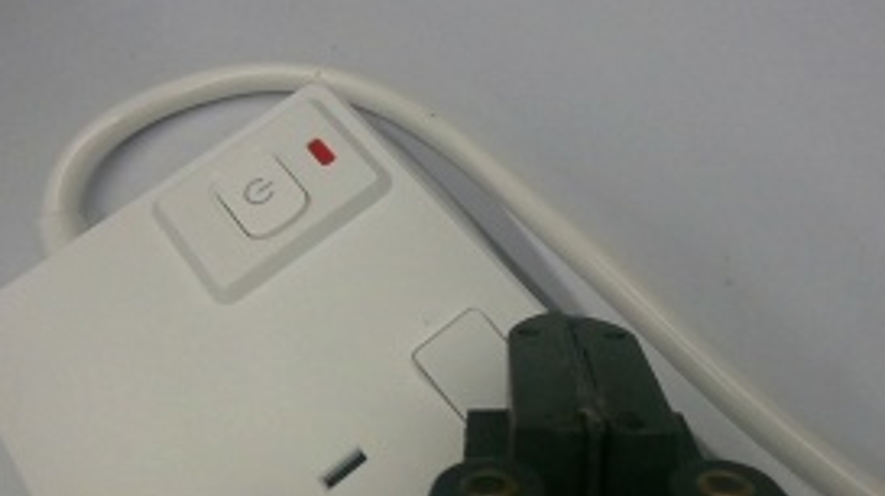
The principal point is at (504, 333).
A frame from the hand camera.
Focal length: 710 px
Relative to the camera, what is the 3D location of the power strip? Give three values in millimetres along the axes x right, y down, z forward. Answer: (-45, 5, 118)
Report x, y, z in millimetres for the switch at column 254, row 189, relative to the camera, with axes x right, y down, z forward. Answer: (-45, -26, 128)
